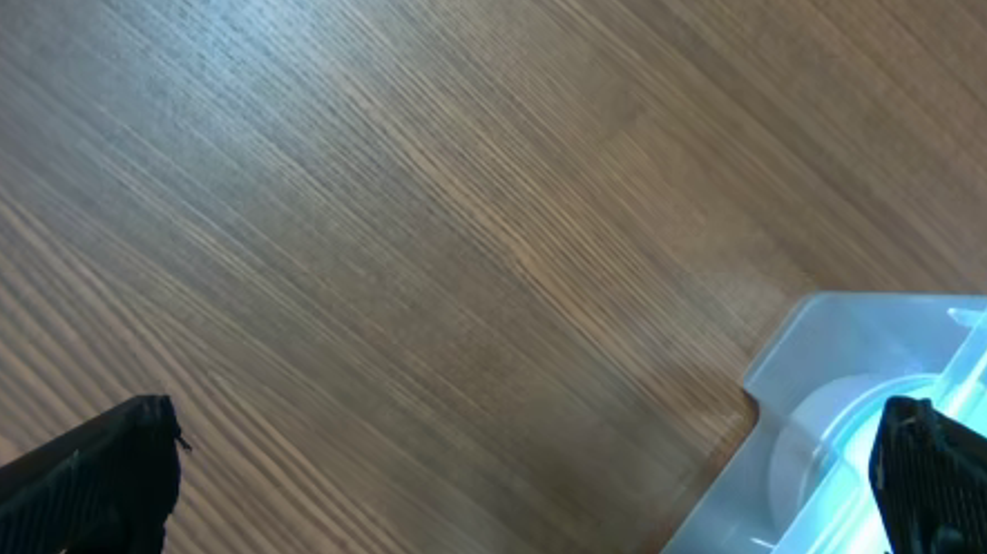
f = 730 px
What lateral offset do the fingertips have to make up to be aligned with the container at x=865, y=358? Reply in plain English.
=> Approximately 16.9 cm right.
how much further forward from fingertips to the container at x=865, y=358
Reply in plain English.
=> 21.6 cm.
